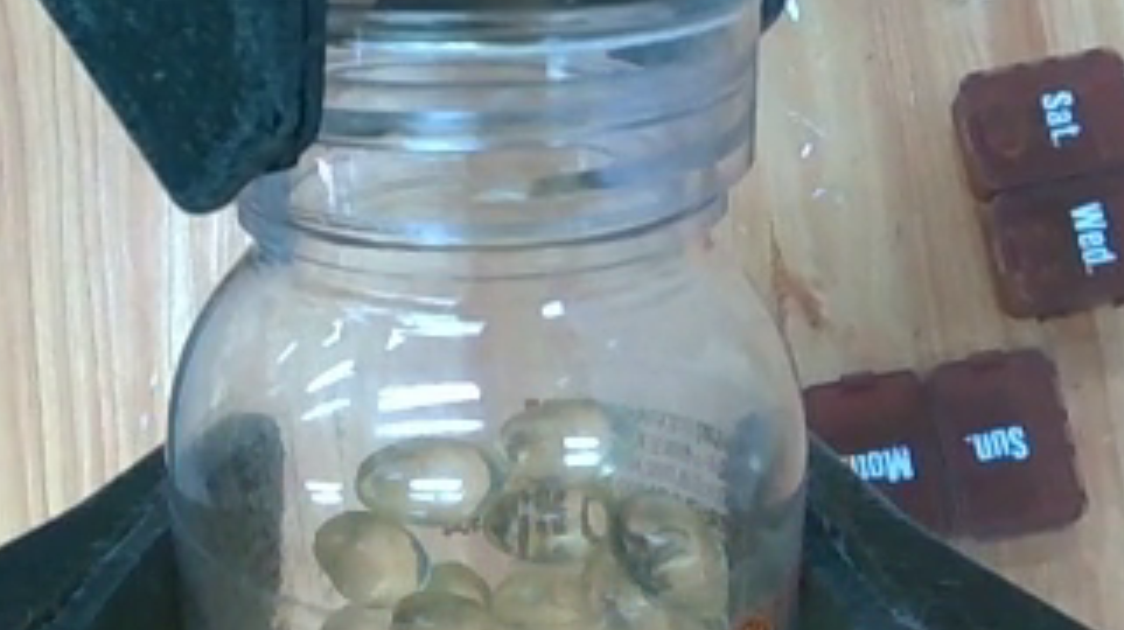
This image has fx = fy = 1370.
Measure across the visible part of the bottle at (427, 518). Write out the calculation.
Real span: about 4.6 cm
Opposite edges: (176, 518), (800, 518)
Span in pixels = 800 - 176 = 624 px
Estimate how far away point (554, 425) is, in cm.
9.0
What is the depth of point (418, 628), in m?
0.090
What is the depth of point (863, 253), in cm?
32.8
